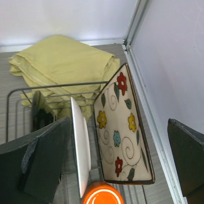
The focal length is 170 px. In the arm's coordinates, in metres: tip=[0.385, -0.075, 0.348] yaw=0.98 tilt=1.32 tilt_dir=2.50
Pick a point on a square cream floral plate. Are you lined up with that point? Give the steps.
Square cream floral plate: at (120, 131)
Where the gripper would land if lowered straight down: (95, 160)
Error right in the picture ≈ 0.040 m
Error up in the picture ≈ 0.043 m
Picture right, in the arm's axes = (cos(yaw), sin(yaw)) = (cos(0.98), sin(0.98)) = (0.557, 0.830)
Picture up, in the arm's axes = (-sin(yaw), cos(yaw)) = (-0.830, 0.557)
Move = error right × picture right + error up × picture up = 0.040 × (0.557, 0.830) + 0.043 × (-0.830, 0.557) = (-0.013, 0.057) m
Goal = tip + move = (0.385, -0.075) + (-0.013, 0.057) = (0.372, -0.018) m
Length of the move = √((-0.013)² + 0.057²) = 0.058 m
Lined up (within 0.02 m)? 0.058 ≥ 0.02, so no
